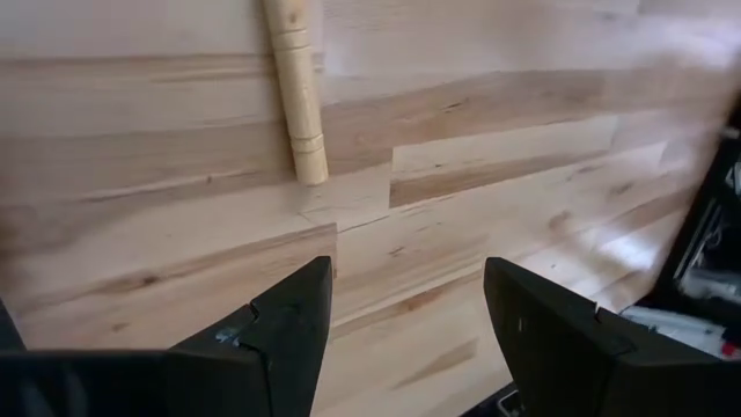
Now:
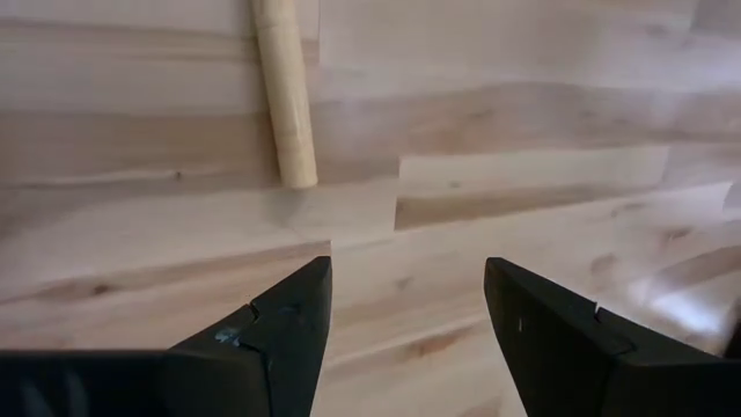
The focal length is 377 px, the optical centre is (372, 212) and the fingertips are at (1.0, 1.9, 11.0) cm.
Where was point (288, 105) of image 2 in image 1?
[304, 115]
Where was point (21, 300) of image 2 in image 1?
[85, 295]
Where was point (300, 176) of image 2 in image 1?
[314, 175]
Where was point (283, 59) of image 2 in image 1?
[298, 75]
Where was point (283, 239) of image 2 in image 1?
[297, 225]
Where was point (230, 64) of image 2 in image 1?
[250, 79]
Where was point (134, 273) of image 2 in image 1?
[176, 264]
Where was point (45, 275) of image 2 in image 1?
[103, 272]
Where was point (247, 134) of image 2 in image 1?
[266, 139]
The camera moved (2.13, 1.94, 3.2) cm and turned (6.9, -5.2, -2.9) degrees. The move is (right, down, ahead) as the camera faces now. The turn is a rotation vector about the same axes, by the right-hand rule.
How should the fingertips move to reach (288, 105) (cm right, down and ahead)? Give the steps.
Same point in image 1: (304, 115)
Lens distortion: small
Without the rotation = (304, 115) rotated by (-6.9, 5.2, 2.9) degrees = (344, 161)
Parallax in x = 344 - 288 = 56 px
Pixels from centre = 344 - 372 = -28 px
Depth = (focal length · move right - pixels from centre · move ahead) / parallax = (377 · 2.13 - (-28) · 3.2) / 56 = (803.01 - (-89.6)) / 56 = 892.61 / 56 = 15.9 cm
Right of the camera = (x - centre x) · depth / focal length = (288 - 372) · 15.9 / 377 = -3.5 cm
Down from the camera = (y - centre y) · depth / focal length = (105 - 212) · 15.9 / 377 = -4.5 cm
From the fingertips = (right, down, depth) - fingertips = (-3.5, -4.5, 15.9) - (1.0, 1.9, 11.0) = (-4.5, -6.4, 4.9) cm
If I closed now, would that point be between the fingertips? no
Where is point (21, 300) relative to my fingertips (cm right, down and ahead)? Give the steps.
Same point in image 1: (85, 295)
Lens distortion: small
Without the rotation = (85, 295) rotated by (-6.9, 5.2, 2.9) degrees = (123, 324)
Parallax in x = 123 - 21 = 102 px
Pixels from centre = 123 - 372 = -249 px
Depth = (focal length · move right - pixels from centre · move ahead) / parallax = (377 · 2.13 - (-249) · 3.2) / 102 = (803.01 - (-796.8)) / 102 = 1599.81 / 102 = 15.7 cm
Right of the camera ≈ -14.9 cm
Down from the camera ≈ 3.7 cm
From the fingertips = (right, down, depth) - fingertips = (-14.9, 3.7, 15.7) - (1.0, 1.9, 11.0) = (-15.9, 1.8, 4.7) cm
If I closed now, would that point be between the fingertips? no
